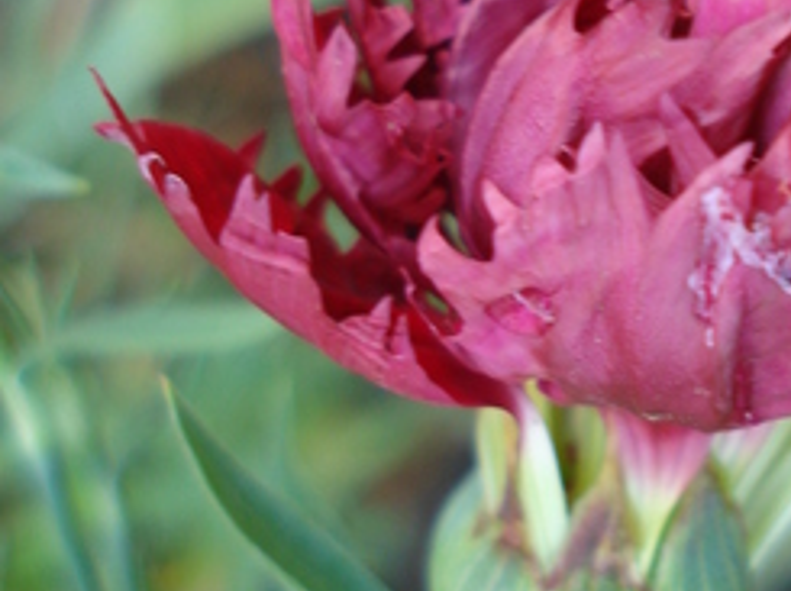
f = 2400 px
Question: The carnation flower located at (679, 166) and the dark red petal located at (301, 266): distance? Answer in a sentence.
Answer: The distance is about 1.7 centimetres.

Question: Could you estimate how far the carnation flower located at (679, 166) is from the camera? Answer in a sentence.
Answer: The carnation flower located at (679, 166) sits about 10.6 centimetres away.

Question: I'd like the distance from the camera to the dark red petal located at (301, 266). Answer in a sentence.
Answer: It's roughly 10.7 centimetres from the lens.

